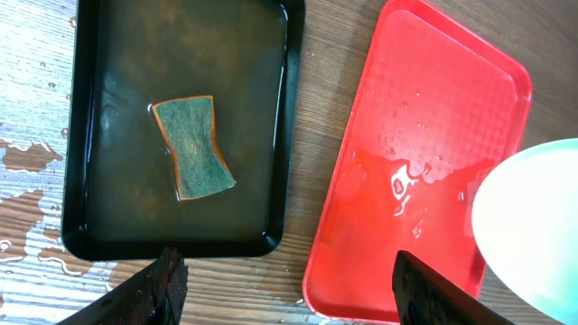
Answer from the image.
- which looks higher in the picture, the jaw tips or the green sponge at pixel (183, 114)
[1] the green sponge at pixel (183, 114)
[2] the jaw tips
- 1
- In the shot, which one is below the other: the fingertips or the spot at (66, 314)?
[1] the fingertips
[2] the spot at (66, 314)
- 2
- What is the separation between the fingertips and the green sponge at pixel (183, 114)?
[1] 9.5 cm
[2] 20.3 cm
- 2
